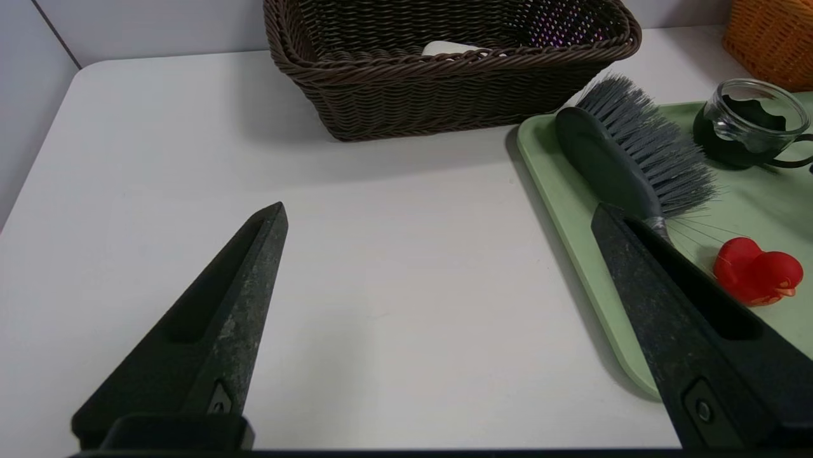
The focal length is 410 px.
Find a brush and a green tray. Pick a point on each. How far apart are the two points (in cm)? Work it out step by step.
Brush: pixel (636, 158), depth ≈ 32.6 cm
Green tray: pixel (760, 210), depth ≈ 34.5 cm
Difference across the image ≈ 12.4 cm
Depth difference = 34.5 − 32.6 = 1.9 cm
Straight-line distance = √(difference across the image² + depth difference²) = √(12.4² + 1.9²) = 12.5 cm
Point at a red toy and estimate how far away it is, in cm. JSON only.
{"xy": [758, 275], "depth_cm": 28.0}
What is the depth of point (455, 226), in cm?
32.9
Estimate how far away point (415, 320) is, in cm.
28.2
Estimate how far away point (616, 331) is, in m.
0.272
